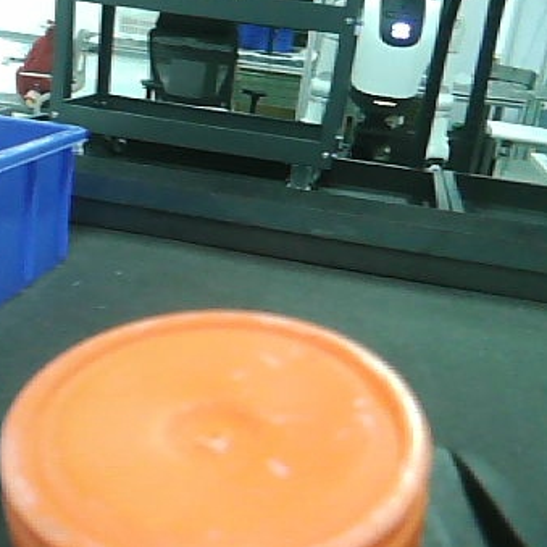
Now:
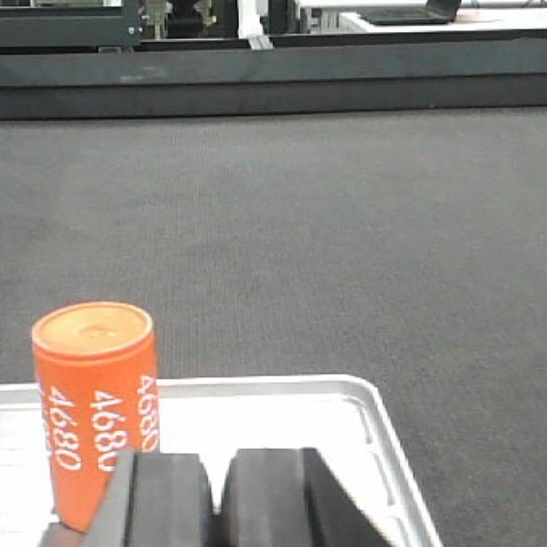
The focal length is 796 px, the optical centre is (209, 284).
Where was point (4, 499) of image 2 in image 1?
out of view
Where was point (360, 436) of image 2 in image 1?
out of view
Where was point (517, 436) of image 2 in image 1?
out of view
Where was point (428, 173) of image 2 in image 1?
out of view
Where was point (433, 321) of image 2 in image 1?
out of view
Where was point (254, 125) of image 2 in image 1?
[426, 296]
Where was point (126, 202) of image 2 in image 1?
hidden
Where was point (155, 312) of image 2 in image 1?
hidden
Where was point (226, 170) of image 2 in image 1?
[395, 347]
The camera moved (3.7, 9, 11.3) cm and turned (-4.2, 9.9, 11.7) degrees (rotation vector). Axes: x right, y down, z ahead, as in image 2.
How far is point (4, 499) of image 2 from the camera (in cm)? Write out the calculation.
Match in image 1: out of view, so can't triangulate
Depth by eye ≈ 33.5 cm
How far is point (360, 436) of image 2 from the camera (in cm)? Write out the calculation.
Match in image 1: out of view, so can't triangulate
Depth by eye ≈ 36.9 cm
